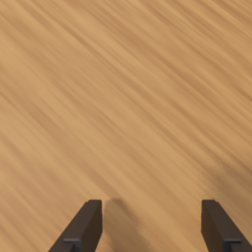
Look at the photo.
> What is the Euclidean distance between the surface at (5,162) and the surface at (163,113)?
approximately 10.3 cm
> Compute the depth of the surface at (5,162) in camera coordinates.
approximately 13.7 cm
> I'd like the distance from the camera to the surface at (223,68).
approximately 14.7 cm
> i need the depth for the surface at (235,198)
approximately 12.4 cm
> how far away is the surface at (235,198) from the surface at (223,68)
approximately 9.0 cm
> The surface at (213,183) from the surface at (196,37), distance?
approximately 10.8 cm
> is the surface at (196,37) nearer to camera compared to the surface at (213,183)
no
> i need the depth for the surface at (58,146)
approximately 13.8 cm
